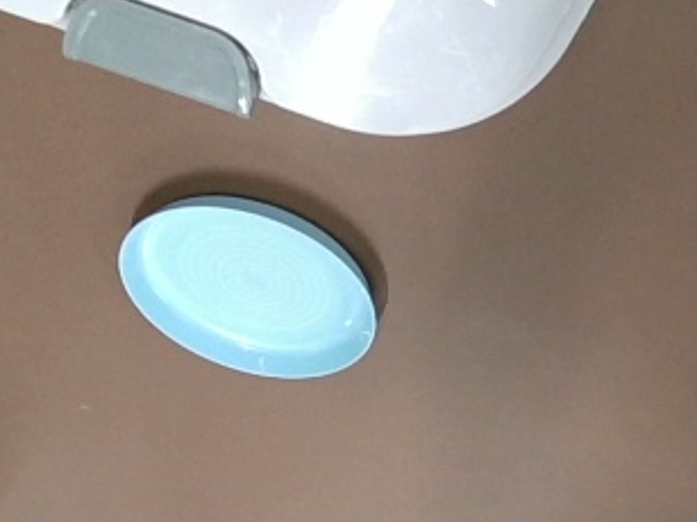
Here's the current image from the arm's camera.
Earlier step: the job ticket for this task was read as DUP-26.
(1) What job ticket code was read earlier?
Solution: DUP-26
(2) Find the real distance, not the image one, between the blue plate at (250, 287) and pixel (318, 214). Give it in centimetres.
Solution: Around 10 cm.
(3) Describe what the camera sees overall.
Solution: A shallow light blue dish sits on a plain brown surface, with a dark shadow along its upper edge. At the top of the view is part of a smooth, shiny white object with a rounded corner and a grey piece beside it.
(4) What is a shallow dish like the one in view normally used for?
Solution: It is normally used for holding or serving food or small items.
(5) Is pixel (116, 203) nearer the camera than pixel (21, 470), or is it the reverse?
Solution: Pixel (116, 203).
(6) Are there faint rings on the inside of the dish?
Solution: Yes, faint rings can be seen on the inside of the dish.
